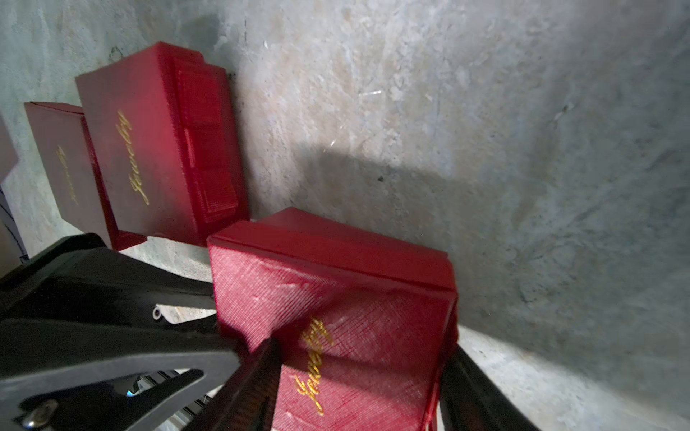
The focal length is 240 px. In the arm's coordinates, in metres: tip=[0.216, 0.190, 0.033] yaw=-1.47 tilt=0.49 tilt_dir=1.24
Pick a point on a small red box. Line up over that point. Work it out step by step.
Small red box: pixel (154, 99)
Spot straight below the gripper: (352, 351)
Gap right in the image ≈ -0.097 m
Gap up in the image ≈ 0.091 m
Image right, in the arm's axes = (cos(yaw), sin(yaw)) = (cos(-1.47), sin(-1.47)) = (0.101, -0.995)
Image up, in the arm's axes = (-sin(yaw), cos(yaw)) = (0.995, 0.101)
Move = gap right × image right + gap up × image up = -0.097 × (0.101, -0.995) + 0.091 × (0.995, 0.101) = (0.081, 0.106) m
Target = tip + move = (0.216, 0.190) + (0.081, 0.106) = (0.297, 0.296) m
Length of the move = √(0.081² + 0.106²) = 0.133 m
Lined up to begin with (within 0.02 m)? 0.133 ≥ 0.02, so no
